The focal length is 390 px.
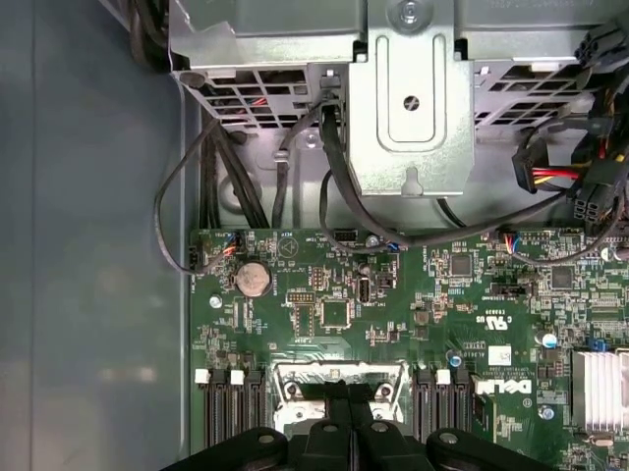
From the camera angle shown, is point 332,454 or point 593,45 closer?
point 332,454

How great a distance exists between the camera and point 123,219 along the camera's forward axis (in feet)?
0.552

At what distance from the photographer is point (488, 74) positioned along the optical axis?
0.161 m

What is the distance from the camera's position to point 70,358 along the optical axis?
13.3 cm

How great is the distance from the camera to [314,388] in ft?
0.733

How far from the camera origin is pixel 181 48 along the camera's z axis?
15.6 cm

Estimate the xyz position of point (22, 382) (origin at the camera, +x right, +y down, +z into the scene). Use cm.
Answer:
(-8.5, 4.1, 11.1)

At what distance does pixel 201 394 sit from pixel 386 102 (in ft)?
0.639

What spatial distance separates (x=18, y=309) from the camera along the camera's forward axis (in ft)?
0.361

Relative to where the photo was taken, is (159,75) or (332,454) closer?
(332,454)

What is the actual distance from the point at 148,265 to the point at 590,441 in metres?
0.264

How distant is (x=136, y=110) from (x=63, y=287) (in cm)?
9.0

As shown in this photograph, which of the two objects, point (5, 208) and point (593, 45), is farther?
point (593, 45)

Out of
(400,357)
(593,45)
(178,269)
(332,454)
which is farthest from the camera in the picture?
(400,357)

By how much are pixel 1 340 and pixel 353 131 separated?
130 mm

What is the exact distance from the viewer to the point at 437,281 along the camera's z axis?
22.9 centimetres

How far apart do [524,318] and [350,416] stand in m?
0.156

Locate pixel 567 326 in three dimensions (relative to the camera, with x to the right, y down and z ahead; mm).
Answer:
(147, 50, 224)

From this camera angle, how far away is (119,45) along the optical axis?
16.4 cm

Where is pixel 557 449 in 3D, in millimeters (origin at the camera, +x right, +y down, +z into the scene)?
(141, 122, 223)

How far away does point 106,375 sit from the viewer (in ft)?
0.510

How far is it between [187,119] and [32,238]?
0.136 metres

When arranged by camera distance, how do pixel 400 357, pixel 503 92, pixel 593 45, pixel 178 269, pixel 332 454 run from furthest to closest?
1. pixel 400 357
2. pixel 178 269
3. pixel 503 92
4. pixel 593 45
5. pixel 332 454
